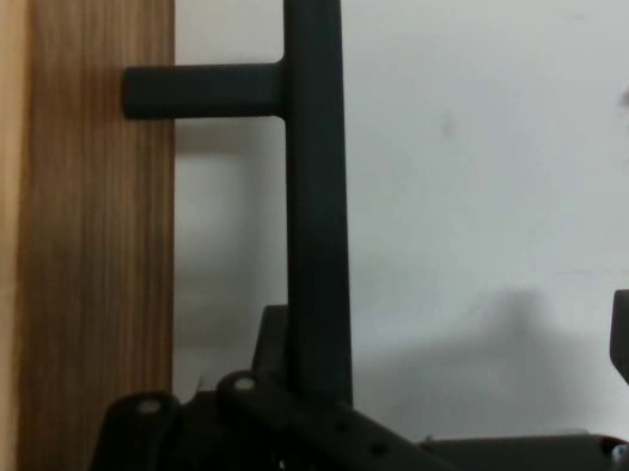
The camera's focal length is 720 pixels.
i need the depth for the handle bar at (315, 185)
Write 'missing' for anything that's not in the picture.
Its depth is about 0.159 m.

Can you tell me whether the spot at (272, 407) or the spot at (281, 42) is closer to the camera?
That would be the spot at (272, 407).

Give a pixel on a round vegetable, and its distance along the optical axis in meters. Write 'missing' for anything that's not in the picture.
missing

